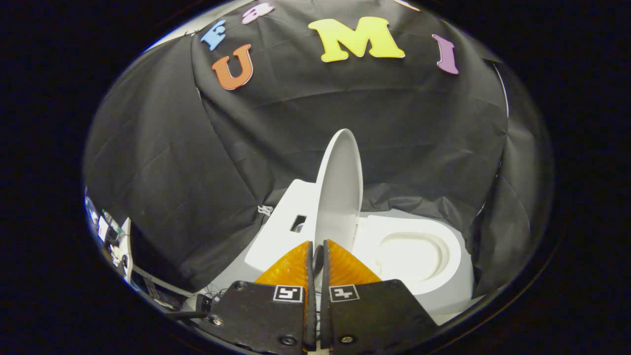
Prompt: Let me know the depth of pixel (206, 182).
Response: 38.4 centimeters.

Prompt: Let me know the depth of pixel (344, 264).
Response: 9.9 centimeters.

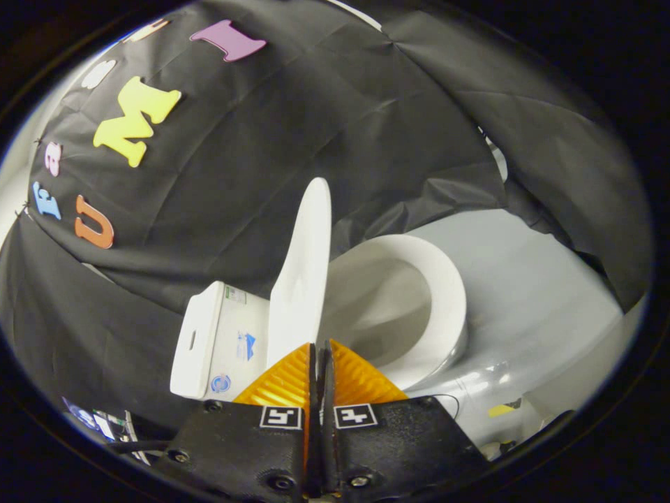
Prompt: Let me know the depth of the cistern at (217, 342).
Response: 41.9 centimeters.

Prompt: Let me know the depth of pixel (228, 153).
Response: 67.6 centimeters.

